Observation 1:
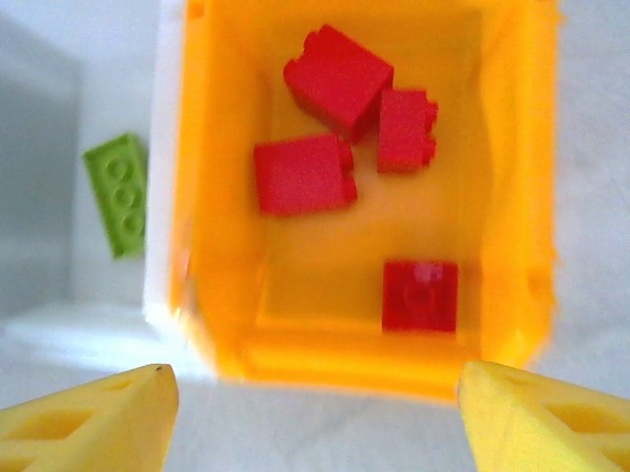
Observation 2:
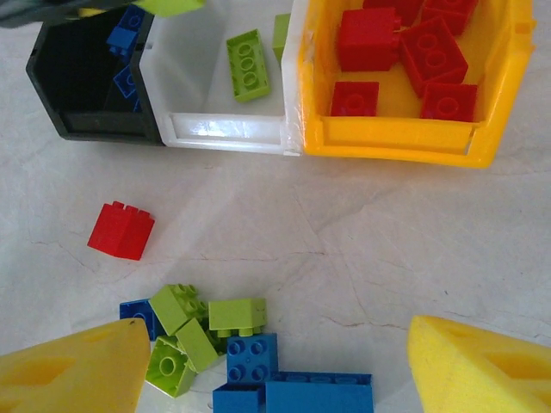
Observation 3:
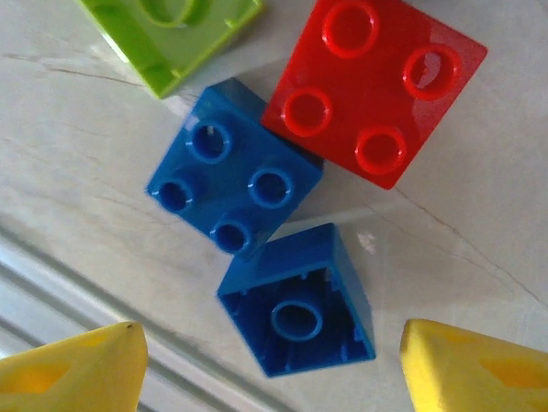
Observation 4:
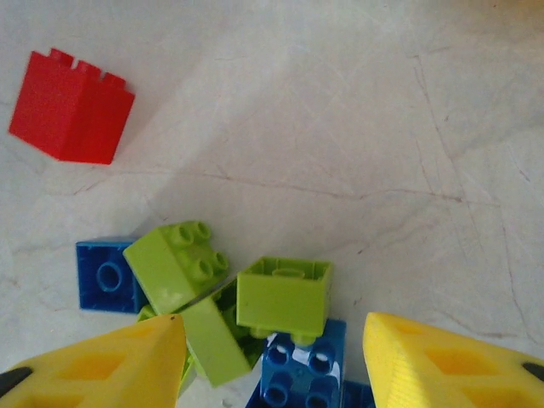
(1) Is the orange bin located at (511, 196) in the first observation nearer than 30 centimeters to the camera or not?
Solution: Yes
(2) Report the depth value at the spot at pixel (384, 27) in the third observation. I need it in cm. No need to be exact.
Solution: Relative to the camera, the spot at pixel (384, 27) in the third observation sits at a depth of 6 centimeters.
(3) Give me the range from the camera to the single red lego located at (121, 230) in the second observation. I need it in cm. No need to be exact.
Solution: By my estimate, the single red lego located at (121, 230) in the second observation is 27 centimeters from the camera.
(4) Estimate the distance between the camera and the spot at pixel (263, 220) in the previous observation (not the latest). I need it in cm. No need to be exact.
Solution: In camera coordinates, the spot at pixel (263, 220) in the previous observation (not the latest) has a depth of 8 centimeters.
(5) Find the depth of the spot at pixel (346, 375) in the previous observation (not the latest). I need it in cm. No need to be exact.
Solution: Relative to the camera, the spot at pixel (346, 375) in the previous observation (not the latest) sits at a depth of 13 centimeters.
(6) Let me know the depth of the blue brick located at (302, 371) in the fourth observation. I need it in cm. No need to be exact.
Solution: From the lens, the blue brick located at (302, 371) in the fourth observation is about 13 centimeters away.
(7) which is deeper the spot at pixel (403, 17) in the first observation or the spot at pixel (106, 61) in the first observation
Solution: Of the spot at pixel (403, 17) in the first observation and the spot at pixel (106, 61) in the first observation, the one farther from the camera is the spot at pixel (106, 61) in the first observation.
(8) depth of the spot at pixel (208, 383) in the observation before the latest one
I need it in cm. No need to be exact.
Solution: From the lens, the spot at pixel (208, 383) in the observation before the latest one is about 14 centimeters away.
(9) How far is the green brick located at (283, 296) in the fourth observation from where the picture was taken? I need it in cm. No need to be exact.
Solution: Relative to the camera, the green brick located at (283, 296) in the fourth observation sits at a depth of 12 centimeters.
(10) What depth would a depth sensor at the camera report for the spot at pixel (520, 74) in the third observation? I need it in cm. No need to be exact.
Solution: The estimated depth of the spot at pixel (520, 74) in the third observation from the camera is 8 centimeters.
